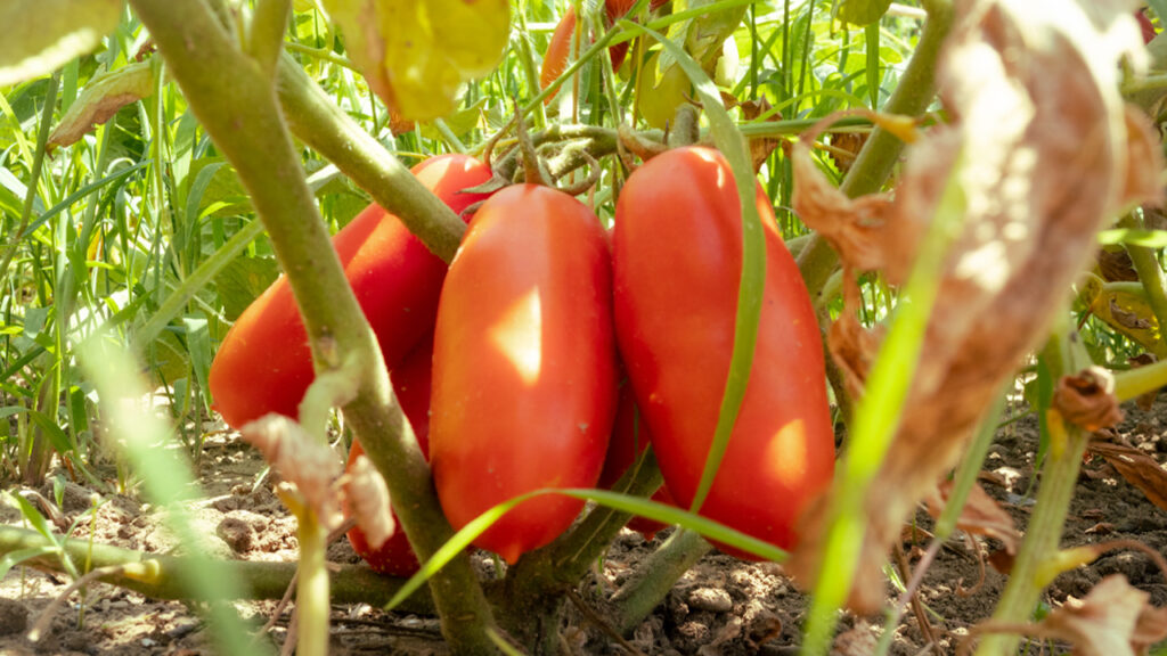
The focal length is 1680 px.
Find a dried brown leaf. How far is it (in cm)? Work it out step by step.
Pixel: (299, 462)
Endpoints: (260, 417), (342, 517)
Apparent span = sqrt((342 - 260)**2 + (517 - 417)**2) = 129 px
Physical span ~ 2.4 cm
Distance from the camera = focal length * physical span / apparent span = 1680 * 2.4 / 129 = 31.3 cm
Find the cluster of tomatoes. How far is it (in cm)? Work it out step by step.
Pixel: (570, 353)
Endpoints: (234, 329), (822, 367)
Apparent span = sqrt((822 - 234)**2 + (367 - 329)**2) = 589 px
Physical span ~ 15.0 cm
Distance from the camera = focal length * physical span / apparent span = 1680 * 15.0 / 589 = 42.8 cm
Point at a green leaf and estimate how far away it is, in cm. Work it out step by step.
Pixel: (598, 499)
Endpoints: (389, 600), (784, 551)
Apparent span = sqrt((784 - 389)**2 + (600 - 551)**2) = 398 px
Physical span ~ 8.0 cm
Distance from the camera = focal length * physical span / apparent span = 1680 * 8.0 / 398 = 33.8 cm
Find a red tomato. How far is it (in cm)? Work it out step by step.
Pixel: (700, 346)
Endpoints: (659, 157), (781, 547)
Apparent span = sqrt((781 - 659)**2 + (547 - 157)**2) = 409 px
Physical span ~ 10.2 cm
Distance from the camera = focal length * physical span / apparent span = 1680 * 10.2 / 409 = 41.9 cm
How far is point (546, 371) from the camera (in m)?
0.412
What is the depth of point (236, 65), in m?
0.335
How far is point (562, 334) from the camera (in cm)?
42.4
